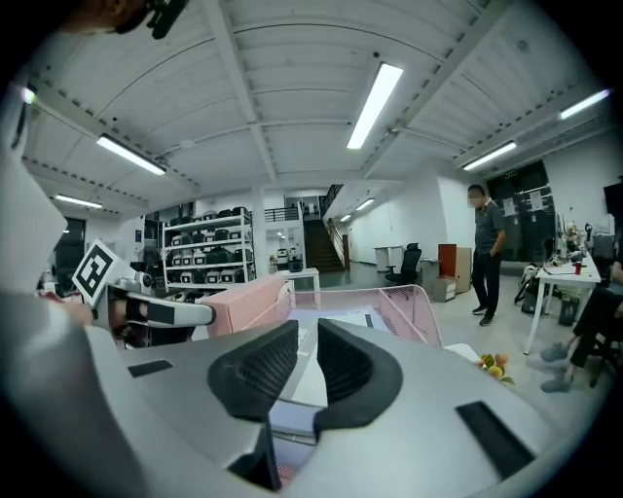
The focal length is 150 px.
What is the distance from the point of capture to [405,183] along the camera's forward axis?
3.098 meters

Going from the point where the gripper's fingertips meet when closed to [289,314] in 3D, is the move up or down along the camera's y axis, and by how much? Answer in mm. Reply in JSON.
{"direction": "down", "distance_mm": 109}

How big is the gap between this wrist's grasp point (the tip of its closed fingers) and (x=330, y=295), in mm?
258

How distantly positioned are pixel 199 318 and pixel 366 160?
11.193 ft

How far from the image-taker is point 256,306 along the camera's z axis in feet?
0.857

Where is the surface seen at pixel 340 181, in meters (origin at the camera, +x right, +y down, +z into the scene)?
(0.672, -1.453, 3.072)

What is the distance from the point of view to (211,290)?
2755 mm

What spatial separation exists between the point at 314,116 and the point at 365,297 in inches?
87.48

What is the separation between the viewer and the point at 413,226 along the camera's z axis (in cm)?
302.8

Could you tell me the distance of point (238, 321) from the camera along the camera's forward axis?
205mm

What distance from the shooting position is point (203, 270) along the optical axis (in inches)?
108.28

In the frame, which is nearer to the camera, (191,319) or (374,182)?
(191,319)

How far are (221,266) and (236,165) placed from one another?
6.899ft

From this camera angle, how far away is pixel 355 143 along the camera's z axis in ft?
5.318

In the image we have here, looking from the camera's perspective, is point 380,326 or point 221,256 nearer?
point 380,326

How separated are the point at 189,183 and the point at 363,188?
14.561 ft

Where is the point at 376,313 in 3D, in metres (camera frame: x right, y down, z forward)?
(0.133, 0.135, 0.266)

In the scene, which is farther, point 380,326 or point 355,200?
point 355,200

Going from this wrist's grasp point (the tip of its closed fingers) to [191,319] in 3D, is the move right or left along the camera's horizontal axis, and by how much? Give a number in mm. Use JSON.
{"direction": "left", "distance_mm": 141}

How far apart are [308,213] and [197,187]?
12.672ft

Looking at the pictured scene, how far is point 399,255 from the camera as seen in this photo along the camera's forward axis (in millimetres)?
3364

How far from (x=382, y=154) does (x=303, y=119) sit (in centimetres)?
149.7

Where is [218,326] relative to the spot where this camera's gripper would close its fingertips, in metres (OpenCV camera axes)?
(-0.137, 0.072, 0.086)

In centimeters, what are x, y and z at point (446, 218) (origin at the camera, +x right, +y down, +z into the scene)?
(257.4, -53.5, 216.2)

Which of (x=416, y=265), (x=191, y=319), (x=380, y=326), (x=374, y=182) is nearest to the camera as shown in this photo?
(x=191, y=319)

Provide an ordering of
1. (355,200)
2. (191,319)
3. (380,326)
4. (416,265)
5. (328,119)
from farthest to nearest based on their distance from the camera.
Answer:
(355,200)
(416,265)
(328,119)
(380,326)
(191,319)

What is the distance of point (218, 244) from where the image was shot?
275.5 cm
